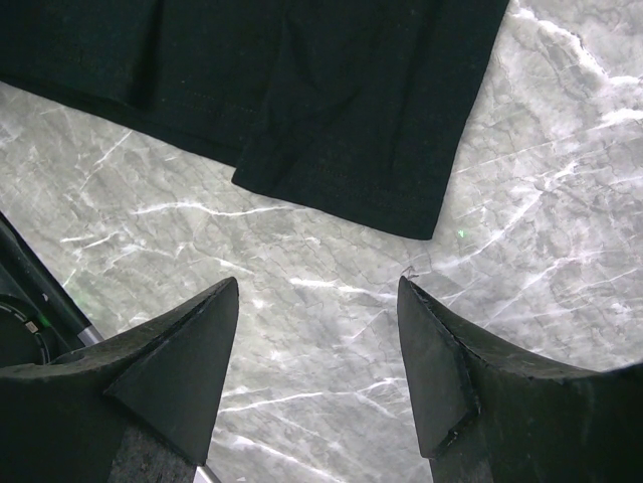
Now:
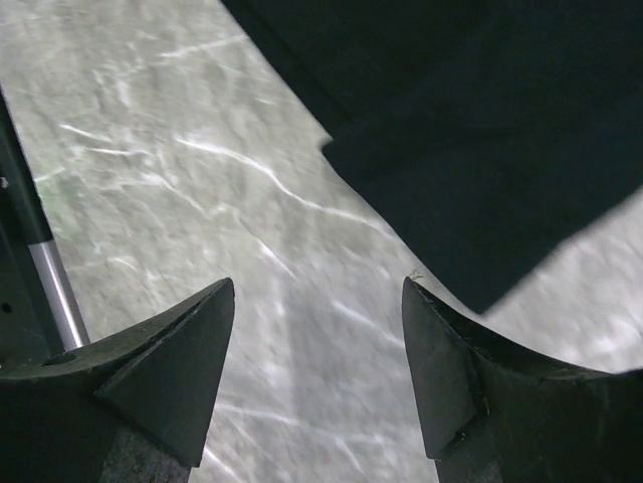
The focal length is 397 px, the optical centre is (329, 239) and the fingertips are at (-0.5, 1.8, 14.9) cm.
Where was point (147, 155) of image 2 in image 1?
[119, 234]
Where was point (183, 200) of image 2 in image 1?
[154, 254]
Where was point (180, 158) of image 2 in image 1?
[139, 225]
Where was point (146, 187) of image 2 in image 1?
[128, 256]
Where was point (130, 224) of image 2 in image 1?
[131, 288]
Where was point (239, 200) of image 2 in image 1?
[189, 235]
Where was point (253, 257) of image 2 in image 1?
[219, 272]
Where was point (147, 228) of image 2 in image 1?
[143, 286]
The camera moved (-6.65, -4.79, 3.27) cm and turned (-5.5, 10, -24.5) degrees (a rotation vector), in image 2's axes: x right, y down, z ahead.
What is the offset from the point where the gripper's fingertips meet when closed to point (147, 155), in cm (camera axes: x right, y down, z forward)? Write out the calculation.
Match in image 1: (119, 234)
Lens distortion: small
Corrected for the turn = (119, 234) rotated by (5.5, -10, 24.5) degrees = (51, 79)
Shift in x = 51 - 147 = -96 px
Pixels from centre = 51 - 329 = -278 px
Depth = (focal length * move right - pixels from centre * move ahead) / shift = (397 * (-6.65) - (-278) * 3.27) / (-96) = (-2640.05 - (-909.06)) / (-96) = -1730.99 / (-96) = 18.0 cm
Right of the camera = (x - centre x) * depth / focal length = (147 - 329) * 18.0 / 397 = -8.3 cm
Down from the camera = (y - centre y) * depth / focal length = (155 - 239) * 18.0 / 397 = -3.8 cm
Offset = (right, down, depth) - fingertips = (-8.3, -3.8, 18.0) - (-0.5, 1.8, 14.9) = (-7.8, -5.6, 3.1) cm
Is that point where the fingertips would close? no
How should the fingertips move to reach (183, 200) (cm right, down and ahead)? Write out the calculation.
Match in image 1: (154, 254)
Lens distortion: small
Corrected for the turn = (154, 254) rotated by (5.5, -10, 24.5) degrees = (83, 119)
Shift in x = 83 - 183 = -100 px
Pixels from centre = 83 - 329 = -246 px
Depth = (focal length * move right - pixels from centre * move ahead) / shift = (397 * (-6.65) - (-246) * 3.27) / (-100) = (-2640.05 - (-804.42)) / (-100) = -1835.63 / (-100) = 18.4 cm
Right of the camera = (x - centre x) * depth / focal length = (183 - 329) * 18.4 / 397 = -6.8 cm
Down from the camera = (y - centre y) * depth / focal length = (200 - 239) * 18.4 / 397 = -1.8 cm
Offset = (right, down, depth) - fingertips = (-6.8, -1.8, 18.4) - (-0.5, 1.8, 14.9) = (-6.3, -3.6, 3.5) cm
Is that point where the fingertips would close? no
